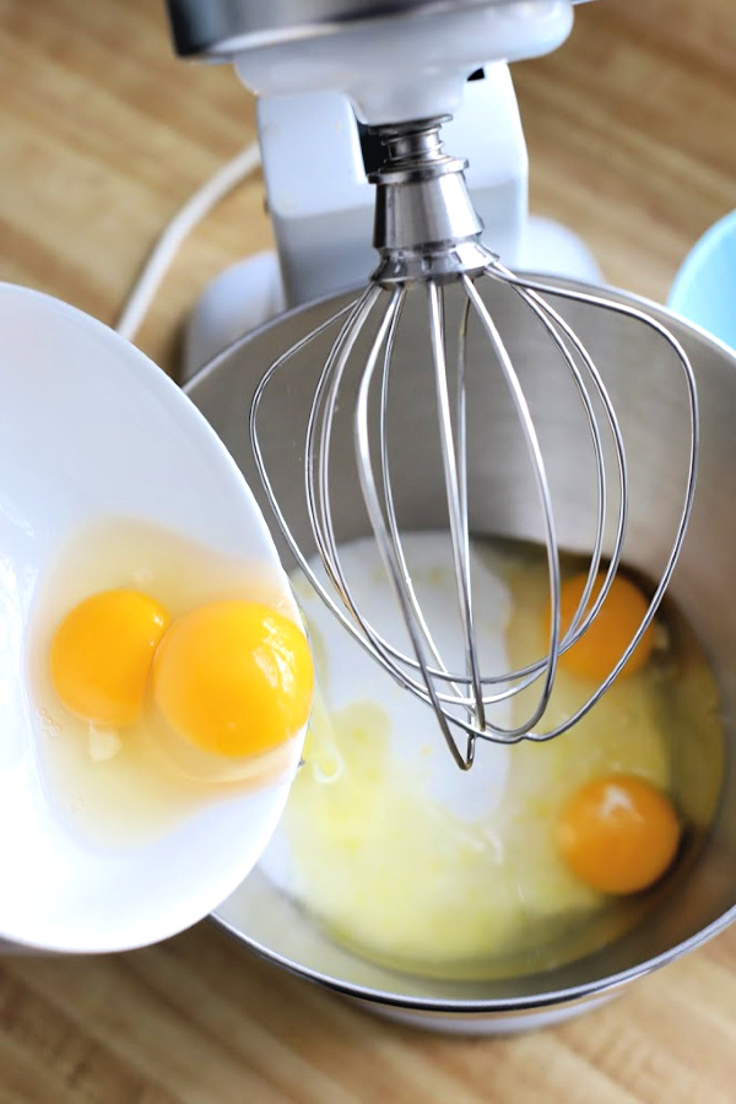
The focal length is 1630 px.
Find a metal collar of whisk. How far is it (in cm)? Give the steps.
Pixel: (423, 210)
Edge pixels: (409, 123), (437, 281)
Span in the image = √((437 − 409)² + (281 − 123)²) = 160 px
Real span ≈ 3.7 cm
Depth = focal length × real span ÷ span in the image = 1630 × 3.7 ÷ 160 = 37.7 cm
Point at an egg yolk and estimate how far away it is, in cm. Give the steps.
Pixel: (234, 677)
Edge pixels: (155, 661), (310, 694)
Span in the image = √((310 − 155)² + (694 − 661)²) = 158 px
Real span ≈ 4.1 cm
Depth = focal length × real span ÷ span in the image = 1630 × 4.1 ÷ 158 = 42.3 cm
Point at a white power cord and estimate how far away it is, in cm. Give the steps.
Pixel: (182, 233)
Edge pixels: (115, 326), (253, 142)
Span in the image = √((253 − 115)² + (326 − 142)²) = 230 px
Real span ≈ 8.5 cm
Depth = focal length × real span ÷ span in the image = 1630 × 8.5 ÷ 230 = 60.2 cm
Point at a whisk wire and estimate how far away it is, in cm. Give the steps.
Pixel: (388, 291)
Edge pixels: (407, 124), (506, 742)
Span in the image = √((506 − 407)² + (742 − 124)²) = 626 px
Real span ≈ 16.1 cm
Depth = focal length × real span ÷ span in the image = 1630 × 16.1 ÷ 626 = 41.9 cm
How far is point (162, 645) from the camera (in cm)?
43.4
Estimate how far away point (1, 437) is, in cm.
42.8
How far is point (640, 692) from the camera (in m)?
0.56
